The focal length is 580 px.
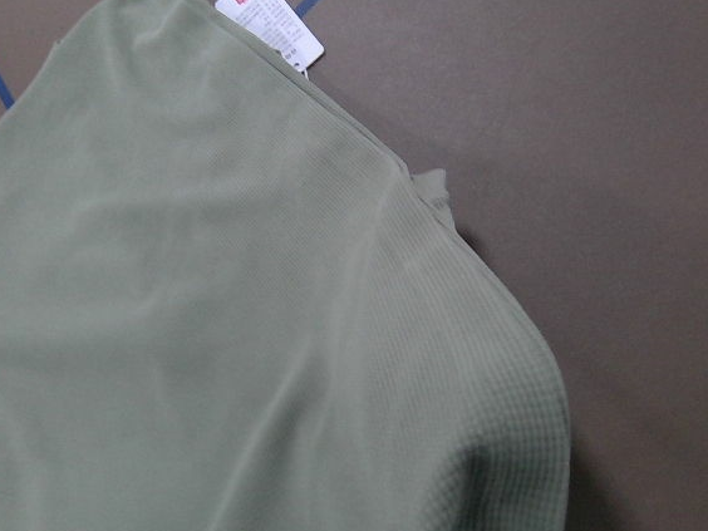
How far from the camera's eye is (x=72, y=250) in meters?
0.432

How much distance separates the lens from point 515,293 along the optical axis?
0.296 m

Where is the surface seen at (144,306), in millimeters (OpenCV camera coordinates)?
(-136, 27, 383)

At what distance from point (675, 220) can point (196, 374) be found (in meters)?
0.281

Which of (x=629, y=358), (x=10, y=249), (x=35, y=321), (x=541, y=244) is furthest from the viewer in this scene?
(x=10, y=249)

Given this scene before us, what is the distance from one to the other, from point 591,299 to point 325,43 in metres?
0.240

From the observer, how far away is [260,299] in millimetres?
353

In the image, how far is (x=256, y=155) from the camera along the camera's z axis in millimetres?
382

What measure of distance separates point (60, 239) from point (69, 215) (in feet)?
0.063

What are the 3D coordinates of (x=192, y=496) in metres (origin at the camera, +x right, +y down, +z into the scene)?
(-0.093, 0.134, 0.339)

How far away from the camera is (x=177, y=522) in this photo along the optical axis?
0.337m

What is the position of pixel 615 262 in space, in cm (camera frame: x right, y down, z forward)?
(12.8, -0.1, 28.0)

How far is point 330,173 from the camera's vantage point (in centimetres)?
35.7

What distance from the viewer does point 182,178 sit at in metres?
0.405

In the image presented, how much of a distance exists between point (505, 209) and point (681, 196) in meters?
0.084

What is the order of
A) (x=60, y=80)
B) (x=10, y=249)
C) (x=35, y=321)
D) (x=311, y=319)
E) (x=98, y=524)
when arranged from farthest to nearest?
(x=60, y=80) → (x=10, y=249) → (x=35, y=321) → (x=98, y=524) → (x=311, y=319)

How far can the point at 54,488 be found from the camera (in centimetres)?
38.4

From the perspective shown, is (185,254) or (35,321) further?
(35,321)

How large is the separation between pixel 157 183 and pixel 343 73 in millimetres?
152

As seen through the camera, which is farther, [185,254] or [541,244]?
[185,254]

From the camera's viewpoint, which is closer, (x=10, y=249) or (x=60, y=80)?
(x=10, y=249)

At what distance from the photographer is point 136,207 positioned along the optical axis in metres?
0.417

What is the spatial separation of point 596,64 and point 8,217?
0.447 m
